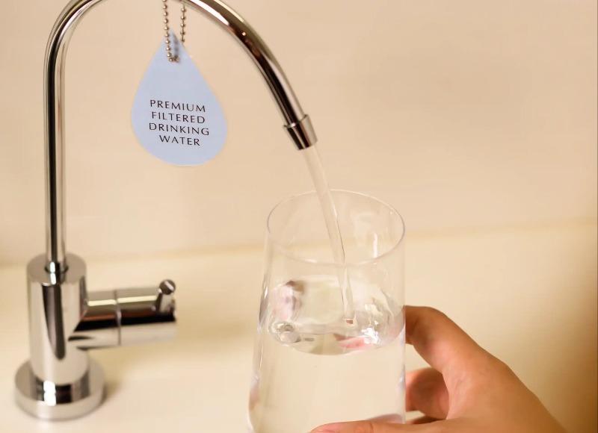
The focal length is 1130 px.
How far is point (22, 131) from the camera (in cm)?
68.4
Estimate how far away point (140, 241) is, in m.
0.752
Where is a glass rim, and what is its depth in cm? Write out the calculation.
Location: (333, 263)
Edges: (266, 230), (404, 233)
Span in the image = sqrt((404 - 266)^2 + (233 - 230)^2) = 138 px
True span ≈ 6.9 cm
Distance = focal length * true span / span in the image = 1130 * 6.9 / 138 = 56.5 cm
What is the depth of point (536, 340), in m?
0.758
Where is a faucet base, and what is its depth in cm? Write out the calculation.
Location: (59, 394)
Edges: (15, 396), (103, 393)
Span in the image = sqrt((103 - 15)^2 + (396 - 393)^2) = 88 px
True span ≈ 5.1 cm
Distance = focal length * true span / span in the image = 1130 * 5.1 / 88 = 65.5 cm
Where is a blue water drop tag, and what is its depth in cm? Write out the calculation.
Location: (177, 111)
Edges: (162, 42), (192, 165)
Span in the image = sqrt((192 - 162)^2 + (165 - 42)^2) = 127 px
True span ≈ 6.5 cm
Distance = focal length * true span / span in the image = 1130 * 6.5 / 127 = 57.8 cm
